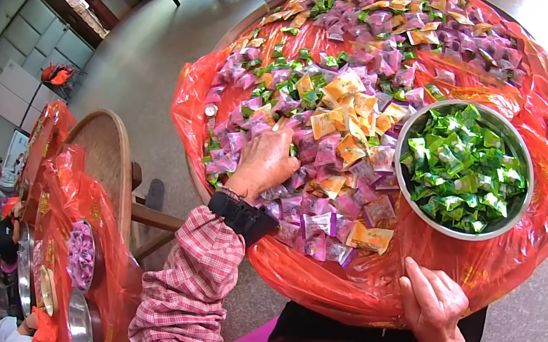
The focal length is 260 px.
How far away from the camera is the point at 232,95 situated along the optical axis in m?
0.549

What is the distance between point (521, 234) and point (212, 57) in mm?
703

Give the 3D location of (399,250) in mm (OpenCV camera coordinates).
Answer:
(175, 112, 317)

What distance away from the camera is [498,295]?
0.728 ft

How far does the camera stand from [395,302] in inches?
10.43

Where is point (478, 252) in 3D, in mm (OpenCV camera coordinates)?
(275, 107, 253)

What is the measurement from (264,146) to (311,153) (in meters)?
0.097

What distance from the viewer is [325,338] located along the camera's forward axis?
1.169 ft

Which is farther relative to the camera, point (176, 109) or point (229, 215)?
point (176, 109)

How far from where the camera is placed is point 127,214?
0.565 m

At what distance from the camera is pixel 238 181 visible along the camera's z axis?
309 millimetres

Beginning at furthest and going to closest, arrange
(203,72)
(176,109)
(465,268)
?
(203,72) > (176,109) > (465,268)

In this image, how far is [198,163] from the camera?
0.478 meters

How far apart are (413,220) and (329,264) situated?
0.449 ft

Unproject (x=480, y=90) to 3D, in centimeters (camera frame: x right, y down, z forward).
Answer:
(37.6, -17.1, 35.2)

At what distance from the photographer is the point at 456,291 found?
0.717 feet

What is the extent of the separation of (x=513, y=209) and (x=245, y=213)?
36.2 centimetres

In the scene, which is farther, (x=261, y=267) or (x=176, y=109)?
(x=176, y=109)

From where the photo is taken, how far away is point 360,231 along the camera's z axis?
0.349 m

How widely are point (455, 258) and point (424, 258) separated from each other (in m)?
0.046

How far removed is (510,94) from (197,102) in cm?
64.0

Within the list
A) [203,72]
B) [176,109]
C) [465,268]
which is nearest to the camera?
[465,268]

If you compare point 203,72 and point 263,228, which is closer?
point 263,228
